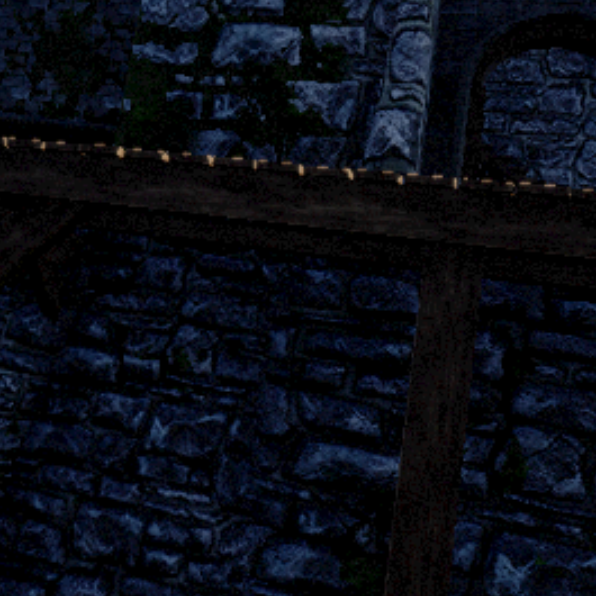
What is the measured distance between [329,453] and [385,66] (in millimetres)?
3918

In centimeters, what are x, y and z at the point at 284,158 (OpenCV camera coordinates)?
(-16, -155, 766)

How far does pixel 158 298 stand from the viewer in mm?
7318

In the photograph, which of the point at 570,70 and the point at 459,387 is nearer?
the point at 459,387

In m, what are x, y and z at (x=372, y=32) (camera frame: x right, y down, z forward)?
(0.80, -2.91, 7.58)

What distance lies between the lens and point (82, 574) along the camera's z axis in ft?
22.1

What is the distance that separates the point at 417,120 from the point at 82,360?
13.7 ft

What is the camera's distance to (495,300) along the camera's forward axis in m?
6.76

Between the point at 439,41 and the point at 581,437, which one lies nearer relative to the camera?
the point at 581,437

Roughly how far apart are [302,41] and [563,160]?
8.92 m

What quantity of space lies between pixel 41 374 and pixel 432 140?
194 inches

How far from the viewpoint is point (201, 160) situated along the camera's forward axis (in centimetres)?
471

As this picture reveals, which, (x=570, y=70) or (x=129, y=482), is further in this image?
(x=570, y=70)

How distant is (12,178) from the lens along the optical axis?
5037mm

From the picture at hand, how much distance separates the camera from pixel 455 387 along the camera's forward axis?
4.40 m

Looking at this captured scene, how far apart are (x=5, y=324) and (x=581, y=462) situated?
5.50m

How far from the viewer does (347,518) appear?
654cm

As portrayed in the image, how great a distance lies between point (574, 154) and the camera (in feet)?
48.6

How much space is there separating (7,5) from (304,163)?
252 inches

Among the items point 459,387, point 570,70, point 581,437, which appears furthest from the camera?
point 570,70

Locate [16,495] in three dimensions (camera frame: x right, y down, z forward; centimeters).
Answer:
(-270, 184, 698)

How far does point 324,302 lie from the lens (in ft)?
23.0

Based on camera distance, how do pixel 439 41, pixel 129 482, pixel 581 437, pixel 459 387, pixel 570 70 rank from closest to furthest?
pixel 459 387
pixel 581 437
pixel 129 482
pixel 439 41
pixel 570 70
